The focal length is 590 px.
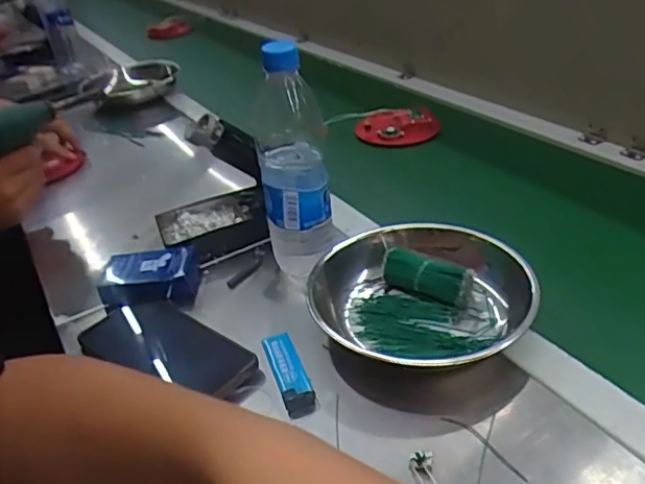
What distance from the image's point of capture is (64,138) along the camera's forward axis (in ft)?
3.068

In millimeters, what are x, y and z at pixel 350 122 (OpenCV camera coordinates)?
(41, -177, 868)

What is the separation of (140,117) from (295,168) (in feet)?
2.190

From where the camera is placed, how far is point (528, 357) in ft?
1.517

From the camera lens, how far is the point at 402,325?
1.626ft

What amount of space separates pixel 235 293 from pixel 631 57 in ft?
1.988

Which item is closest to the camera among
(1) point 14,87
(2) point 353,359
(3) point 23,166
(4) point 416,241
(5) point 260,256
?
(2) point 353,359

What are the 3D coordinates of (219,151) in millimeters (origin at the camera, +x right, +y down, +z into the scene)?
(-104, -92, 593)

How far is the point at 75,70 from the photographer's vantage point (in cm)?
158.1

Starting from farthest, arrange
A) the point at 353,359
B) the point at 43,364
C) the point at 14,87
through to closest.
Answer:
1. the point at 14,87
2. the point at 353,359
3. the point at 43,364

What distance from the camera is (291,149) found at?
0.545 meters

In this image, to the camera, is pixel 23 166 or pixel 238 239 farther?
pixel 23 166

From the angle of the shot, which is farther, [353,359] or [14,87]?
[14,87]

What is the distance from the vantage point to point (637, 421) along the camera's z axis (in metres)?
0.401

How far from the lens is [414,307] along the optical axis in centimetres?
51.9

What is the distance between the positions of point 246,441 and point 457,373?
310 millimetres

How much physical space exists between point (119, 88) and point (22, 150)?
22.48 inches

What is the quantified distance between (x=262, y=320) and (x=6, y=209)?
0.373m

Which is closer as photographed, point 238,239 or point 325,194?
point 325,194

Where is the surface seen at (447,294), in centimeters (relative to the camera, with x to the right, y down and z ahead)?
(10.9, 4.6, 51.3)

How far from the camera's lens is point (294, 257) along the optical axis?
57.3 cm

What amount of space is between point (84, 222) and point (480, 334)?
145.1cm

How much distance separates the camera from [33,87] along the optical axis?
1.435 metres
